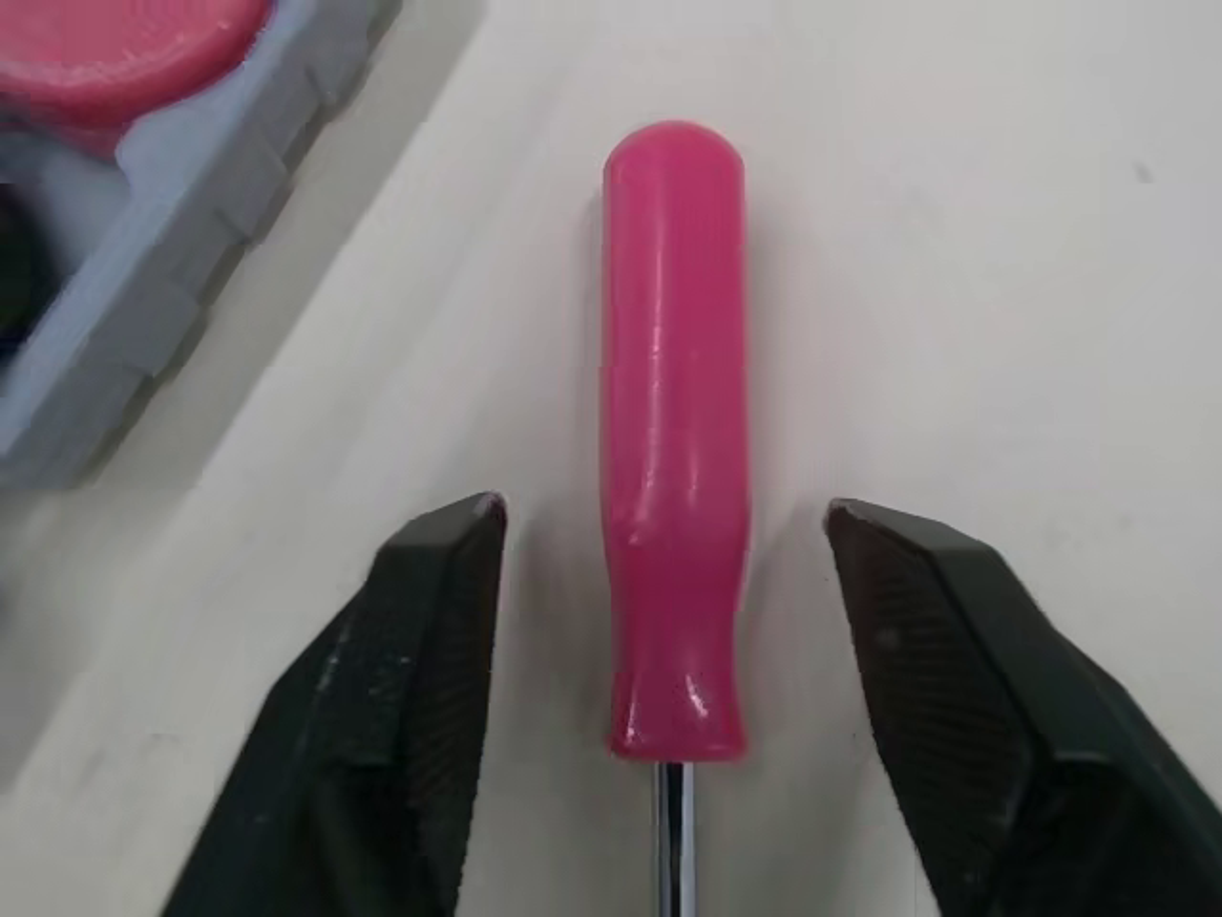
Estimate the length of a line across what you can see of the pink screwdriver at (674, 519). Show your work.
Actual size ≈ 2.0 cm
Edge pixels: (604, 519), (749, 519)
Apparent size = 749 - 604 = 145 px
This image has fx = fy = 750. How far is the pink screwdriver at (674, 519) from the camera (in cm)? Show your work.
Depth = focal length × actual size / apparent size = 750 × 2.0 / 145 = 10.3 cm
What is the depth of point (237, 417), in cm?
11.5
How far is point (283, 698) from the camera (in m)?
0.063
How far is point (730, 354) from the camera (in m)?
0.104
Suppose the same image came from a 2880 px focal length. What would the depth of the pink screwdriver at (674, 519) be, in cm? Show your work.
Depth = focal length × actual size / apparent size = 2880 × 2.0 / 145 = 39.7 cm
